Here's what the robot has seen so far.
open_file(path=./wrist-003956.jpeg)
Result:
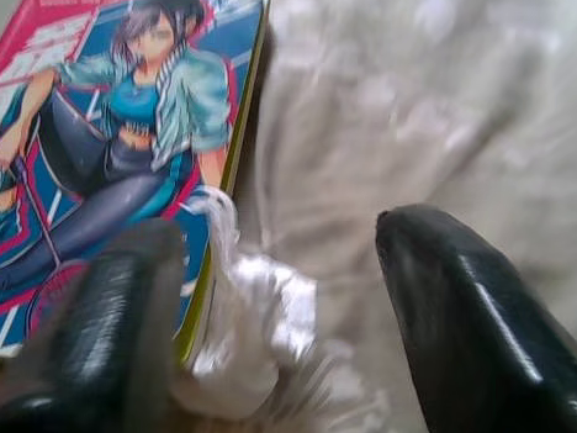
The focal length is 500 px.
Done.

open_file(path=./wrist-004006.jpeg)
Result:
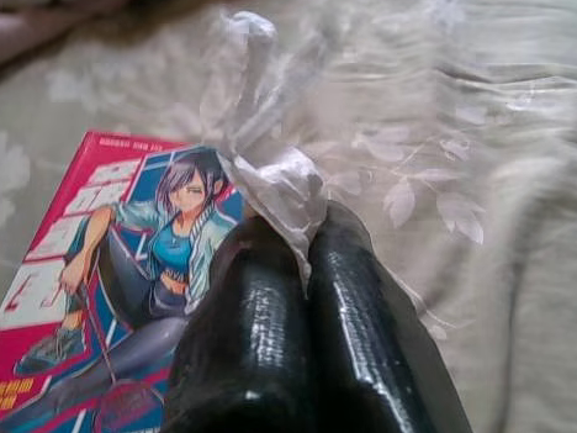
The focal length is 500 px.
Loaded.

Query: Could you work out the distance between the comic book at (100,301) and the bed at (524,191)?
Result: 29.4 cm
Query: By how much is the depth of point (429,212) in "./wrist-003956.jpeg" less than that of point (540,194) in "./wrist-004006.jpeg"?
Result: 25.6 cm
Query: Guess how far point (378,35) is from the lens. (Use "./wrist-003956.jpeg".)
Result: 25.7 cm
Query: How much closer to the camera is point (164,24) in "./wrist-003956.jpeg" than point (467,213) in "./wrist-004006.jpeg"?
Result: 8.2 cm
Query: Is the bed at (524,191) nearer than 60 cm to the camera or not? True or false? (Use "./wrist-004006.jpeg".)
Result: True
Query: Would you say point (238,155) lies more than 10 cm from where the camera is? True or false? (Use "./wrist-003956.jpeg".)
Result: True
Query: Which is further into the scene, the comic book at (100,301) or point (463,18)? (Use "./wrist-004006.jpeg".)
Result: Point (463,18)
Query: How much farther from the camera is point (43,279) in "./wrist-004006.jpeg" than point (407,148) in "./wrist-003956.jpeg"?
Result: 8.9 cm
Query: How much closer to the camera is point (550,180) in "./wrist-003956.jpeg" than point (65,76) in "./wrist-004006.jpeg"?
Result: 21.2 cm
